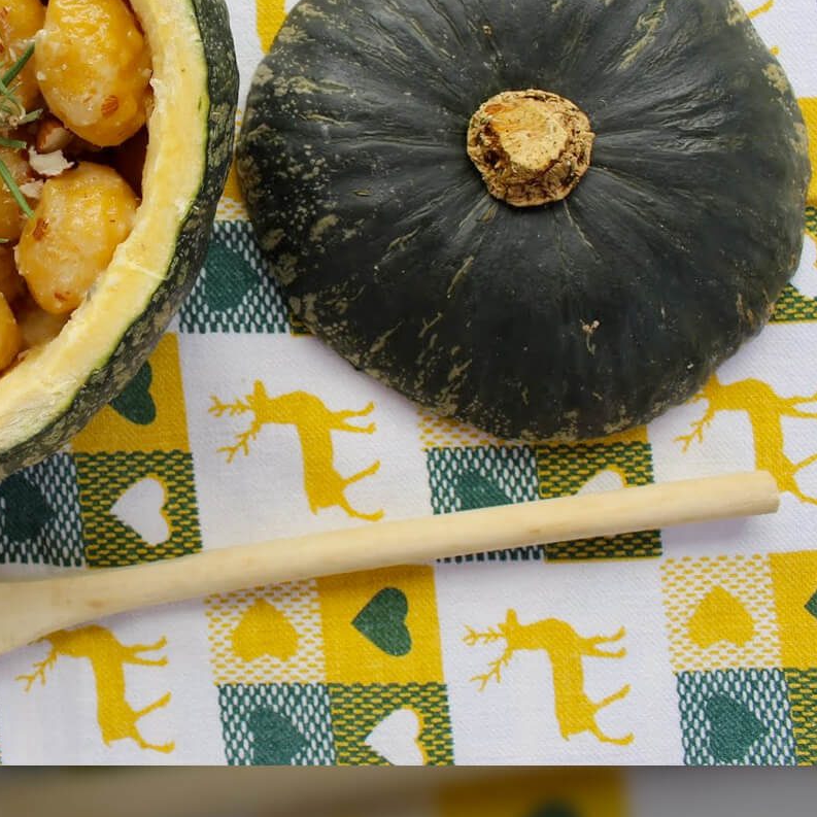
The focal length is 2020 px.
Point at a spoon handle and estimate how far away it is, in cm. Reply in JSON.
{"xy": [421, 541], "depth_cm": 56.8}
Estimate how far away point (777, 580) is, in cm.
58.1
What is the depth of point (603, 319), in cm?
54.4
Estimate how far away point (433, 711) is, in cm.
57.9
